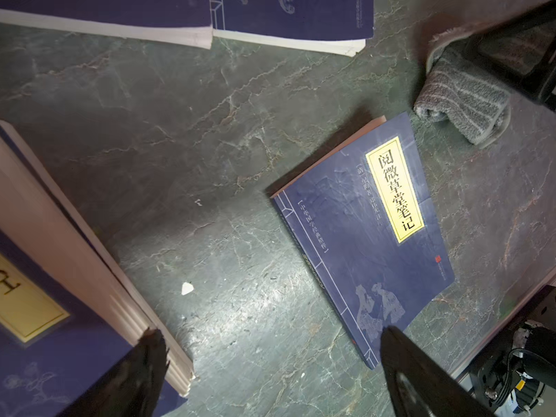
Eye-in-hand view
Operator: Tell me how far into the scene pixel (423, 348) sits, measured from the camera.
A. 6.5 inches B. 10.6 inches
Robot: B.
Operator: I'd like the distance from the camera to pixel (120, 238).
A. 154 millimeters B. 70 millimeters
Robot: A.
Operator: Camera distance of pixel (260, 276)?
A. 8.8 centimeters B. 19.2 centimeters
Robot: B.
